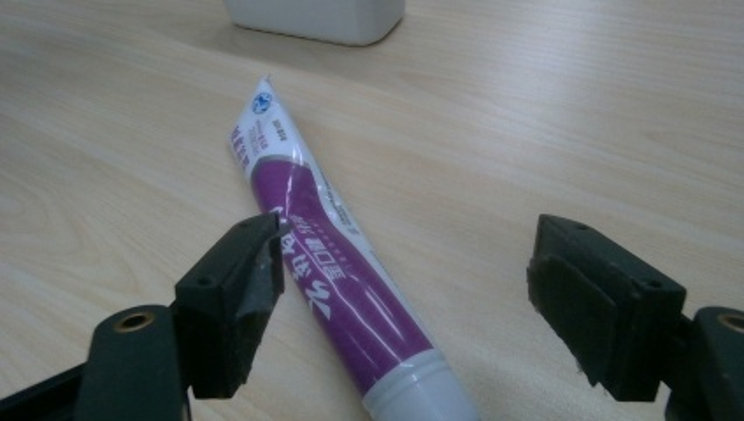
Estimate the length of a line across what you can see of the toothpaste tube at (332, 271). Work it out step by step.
Physical size ≈ 3.1 cm
Endpoints: (302, 291), (370, 248)
Size in pixels = √((370 − 302)² + (291 − 248)²) = 80 px
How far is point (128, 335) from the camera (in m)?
0.06
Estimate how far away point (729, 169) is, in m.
0.19
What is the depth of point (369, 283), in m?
0.13
